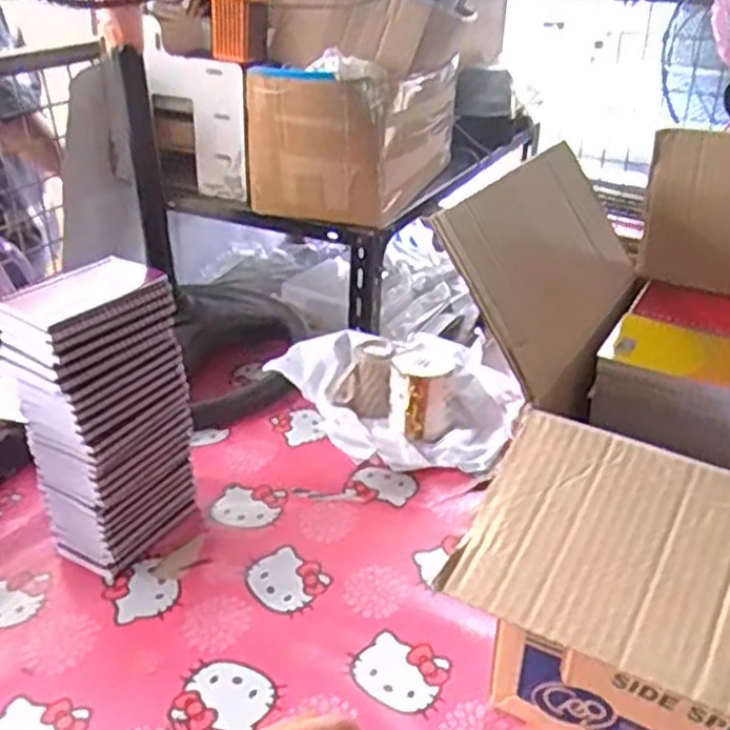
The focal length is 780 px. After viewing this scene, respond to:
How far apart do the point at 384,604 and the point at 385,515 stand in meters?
0.13

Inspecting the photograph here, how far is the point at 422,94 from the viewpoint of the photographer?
48.56 inches

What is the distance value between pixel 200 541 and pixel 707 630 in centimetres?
56.0

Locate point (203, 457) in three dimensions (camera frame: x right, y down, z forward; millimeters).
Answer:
(-194, 111, 939)

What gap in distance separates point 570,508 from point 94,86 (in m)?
1.09

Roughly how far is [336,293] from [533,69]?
73.1cm

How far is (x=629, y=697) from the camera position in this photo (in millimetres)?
570

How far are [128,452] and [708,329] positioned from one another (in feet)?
1.76

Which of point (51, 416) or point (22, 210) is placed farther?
point (22, 210)

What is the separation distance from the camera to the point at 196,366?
110.3 cm

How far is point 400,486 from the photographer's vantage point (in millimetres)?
906

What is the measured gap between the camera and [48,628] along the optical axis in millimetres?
729

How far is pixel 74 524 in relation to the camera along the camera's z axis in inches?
30.62

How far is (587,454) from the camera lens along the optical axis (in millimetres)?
482

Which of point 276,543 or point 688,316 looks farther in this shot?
point 276,543

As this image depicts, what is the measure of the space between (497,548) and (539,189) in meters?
0.31

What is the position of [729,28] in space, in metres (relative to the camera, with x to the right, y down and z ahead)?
(0.617, -0.569, 1.323)

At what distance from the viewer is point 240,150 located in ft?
4.05

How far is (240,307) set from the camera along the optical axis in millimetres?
1182

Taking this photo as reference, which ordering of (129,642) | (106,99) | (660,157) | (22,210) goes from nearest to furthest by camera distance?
(660,157) → (129,642) → (106,99) → (22,210)

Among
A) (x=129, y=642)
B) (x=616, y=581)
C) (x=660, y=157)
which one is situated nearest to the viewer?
(x=616, y=581)

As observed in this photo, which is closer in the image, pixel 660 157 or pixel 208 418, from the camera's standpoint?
pixel 660 157

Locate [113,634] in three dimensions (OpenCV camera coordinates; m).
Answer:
(-0.233, 0.250, 0.723)
